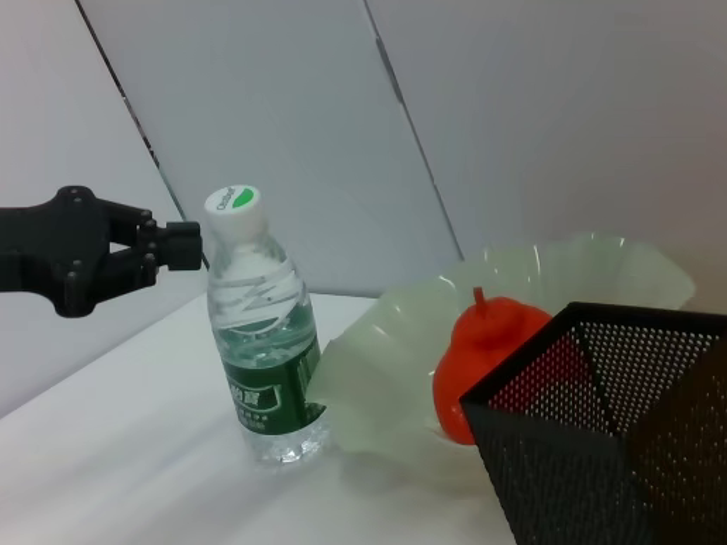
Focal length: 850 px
[request] From the camera's point of view, is the surface at column 190, row 399 more than 45 cm away? Return JSON.
[reply] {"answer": true}
[request] How far back from the lens is the surface at column 512, row 469, in cm? Round it. Return JSON.
[reply] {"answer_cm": 30}
[request] Tell me how far into the scene the surface at column 244, row 228 sits, measured from the camera. Give it in cm. Round it. Return JSON.
[reply] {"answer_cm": 47}
[request] How distant is the surface at column 512, row 469 from the surface at column 244, row 228, in cm? Round it. Return JSON.
[reply] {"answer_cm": 23}
[request] What's the distance to the surface at column 148, row 193 from the camera position, in cm? Round it. Return JSON.
[reply] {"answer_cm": 92}
[request] Estimate the distance from the camera to the surface at column 596, row 383. Give it in cm. Round it. Return JSON.
[reply] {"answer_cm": 35}
